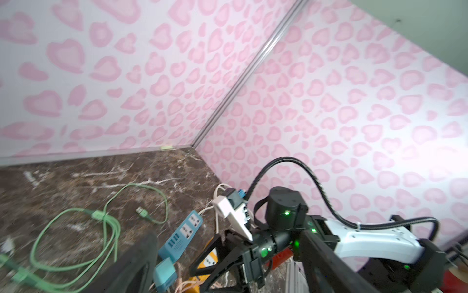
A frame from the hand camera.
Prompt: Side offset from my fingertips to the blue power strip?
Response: 13cm to the left

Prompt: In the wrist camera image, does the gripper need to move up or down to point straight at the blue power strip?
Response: down

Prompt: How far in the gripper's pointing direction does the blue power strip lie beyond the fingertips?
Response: 21cm

